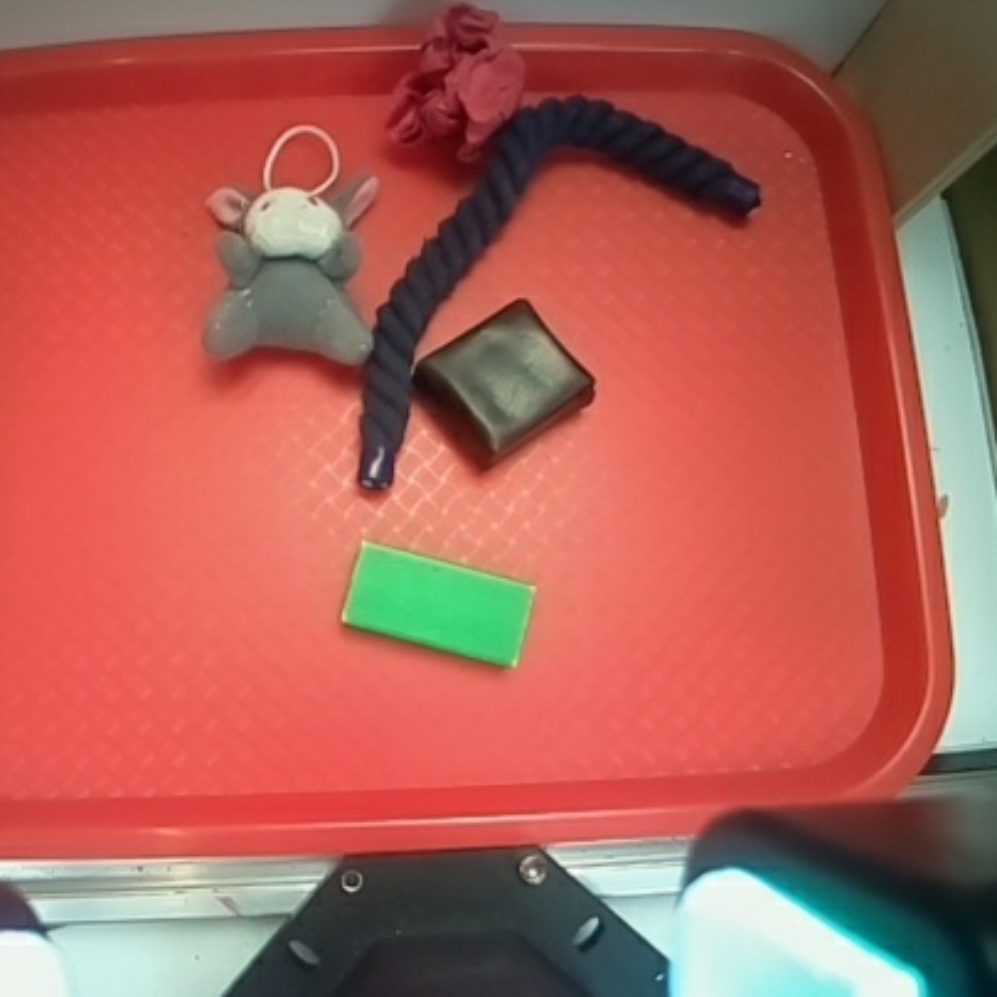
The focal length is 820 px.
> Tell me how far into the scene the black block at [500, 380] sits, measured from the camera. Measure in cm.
The depth is 27.4 centimeters.
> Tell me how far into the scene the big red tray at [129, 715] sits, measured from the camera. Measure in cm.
The depth is 28.2 centimeters.
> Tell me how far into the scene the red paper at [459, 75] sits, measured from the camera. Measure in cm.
The depth is 27.1 centimeters.
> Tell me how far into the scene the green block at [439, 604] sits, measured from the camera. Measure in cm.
The depth is 27.9 centimeters.
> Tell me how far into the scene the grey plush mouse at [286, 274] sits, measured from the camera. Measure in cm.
The depth is 26.8 centimeters.
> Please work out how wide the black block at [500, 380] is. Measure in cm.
4.2 centimeters, roughly.
